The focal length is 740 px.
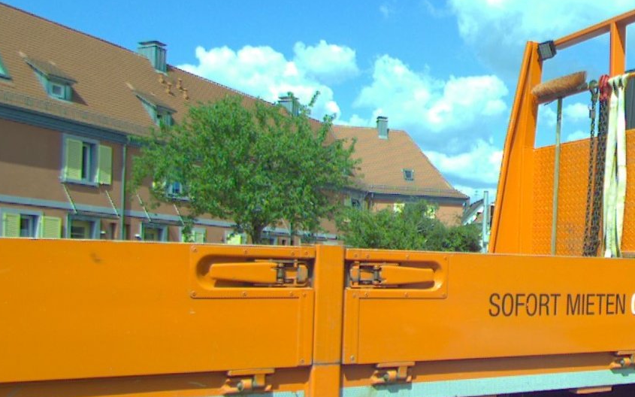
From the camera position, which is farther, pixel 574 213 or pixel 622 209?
pixel 574 213

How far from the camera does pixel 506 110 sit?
5.01m

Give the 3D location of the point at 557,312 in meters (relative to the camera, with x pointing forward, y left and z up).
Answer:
(2.21, -0.75, -0.34)

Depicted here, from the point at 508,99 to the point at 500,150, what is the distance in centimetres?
34

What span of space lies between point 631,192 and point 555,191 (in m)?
0.72

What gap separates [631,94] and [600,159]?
0.74 meters

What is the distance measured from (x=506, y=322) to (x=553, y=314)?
0.17m

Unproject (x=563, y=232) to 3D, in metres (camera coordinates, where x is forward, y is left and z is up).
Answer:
(4.71, -1.63, -0.20)

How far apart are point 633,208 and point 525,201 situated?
1.07m

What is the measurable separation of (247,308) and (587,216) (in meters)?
3.11

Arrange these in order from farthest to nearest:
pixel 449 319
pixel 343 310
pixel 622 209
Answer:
pixel 622 209 → pixel 449 319 → pixel 343 310

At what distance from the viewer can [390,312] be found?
2.00 m

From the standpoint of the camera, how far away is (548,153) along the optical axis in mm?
4809

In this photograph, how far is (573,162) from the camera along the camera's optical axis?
4.63m

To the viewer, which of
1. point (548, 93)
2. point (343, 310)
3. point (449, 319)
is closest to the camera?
point (343, 310)

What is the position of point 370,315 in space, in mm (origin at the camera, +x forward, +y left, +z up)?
(1963, -143, -296)

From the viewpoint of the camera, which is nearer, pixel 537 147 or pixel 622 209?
pixel 622 209

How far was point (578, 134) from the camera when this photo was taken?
4.61 m

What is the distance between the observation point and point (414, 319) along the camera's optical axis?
2.01 metres

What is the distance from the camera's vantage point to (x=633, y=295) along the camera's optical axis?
2306 mm

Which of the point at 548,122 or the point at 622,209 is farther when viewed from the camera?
the point at 548,122

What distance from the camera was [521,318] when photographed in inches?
85.3

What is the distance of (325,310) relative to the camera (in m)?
1.97
